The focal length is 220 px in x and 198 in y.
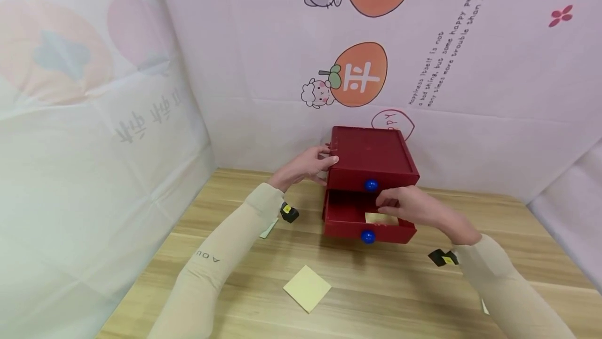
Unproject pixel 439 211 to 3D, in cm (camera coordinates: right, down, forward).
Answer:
(23.4, 7.7, 36.4)

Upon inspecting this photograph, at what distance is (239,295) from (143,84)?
0.520m

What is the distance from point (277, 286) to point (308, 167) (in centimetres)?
29.9

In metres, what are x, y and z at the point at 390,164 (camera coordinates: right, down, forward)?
(0.208, -0.011, 0.490)

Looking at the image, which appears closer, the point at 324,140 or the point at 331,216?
the point at 331,216

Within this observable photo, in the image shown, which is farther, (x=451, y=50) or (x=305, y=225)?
(x=305, y=225)

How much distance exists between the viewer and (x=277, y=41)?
479 millimetres

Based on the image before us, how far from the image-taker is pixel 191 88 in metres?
0.598

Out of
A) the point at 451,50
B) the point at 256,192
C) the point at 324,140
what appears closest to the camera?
the point at 256,192

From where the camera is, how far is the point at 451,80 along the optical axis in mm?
494

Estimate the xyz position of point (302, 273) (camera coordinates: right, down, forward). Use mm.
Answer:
(17, 264, 511)

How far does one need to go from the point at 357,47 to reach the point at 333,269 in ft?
1.808

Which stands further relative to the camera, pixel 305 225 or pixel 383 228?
pixel 305 225

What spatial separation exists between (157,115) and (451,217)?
61.3 cm

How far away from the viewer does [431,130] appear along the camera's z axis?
0.591 metres

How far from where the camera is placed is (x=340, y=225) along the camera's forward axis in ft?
1.576

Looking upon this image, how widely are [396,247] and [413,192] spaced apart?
251mm

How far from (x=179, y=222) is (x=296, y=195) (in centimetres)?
35.2

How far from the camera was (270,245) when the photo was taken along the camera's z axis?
0.573 metres

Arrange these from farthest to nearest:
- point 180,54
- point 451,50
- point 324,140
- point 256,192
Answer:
1. point 324,140
2. point 180,54
3. point 451,50
4. point 256,192

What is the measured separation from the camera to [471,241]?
345mm

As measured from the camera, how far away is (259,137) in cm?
68.8

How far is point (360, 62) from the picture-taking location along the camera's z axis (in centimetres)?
49.6
